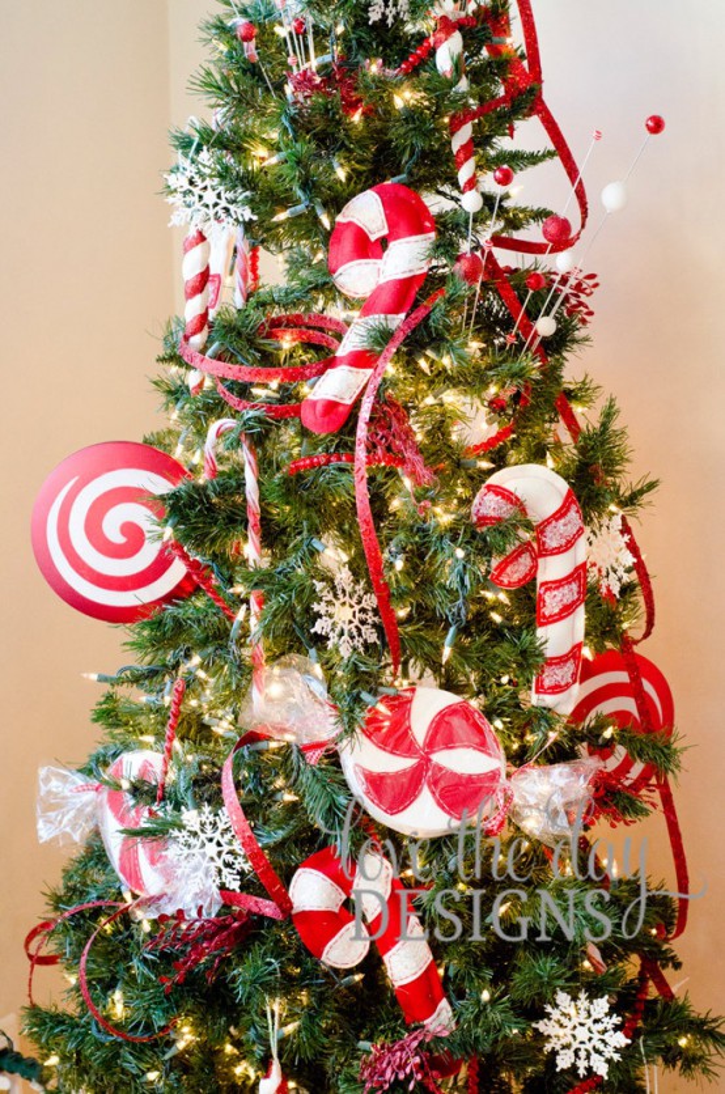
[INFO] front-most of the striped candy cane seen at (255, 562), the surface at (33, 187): the striped candy cane seen at (255, 562)
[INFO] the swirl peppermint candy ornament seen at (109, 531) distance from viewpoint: 1.78 metres
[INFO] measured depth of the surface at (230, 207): 1.64 metres
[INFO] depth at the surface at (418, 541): 1.57 metres
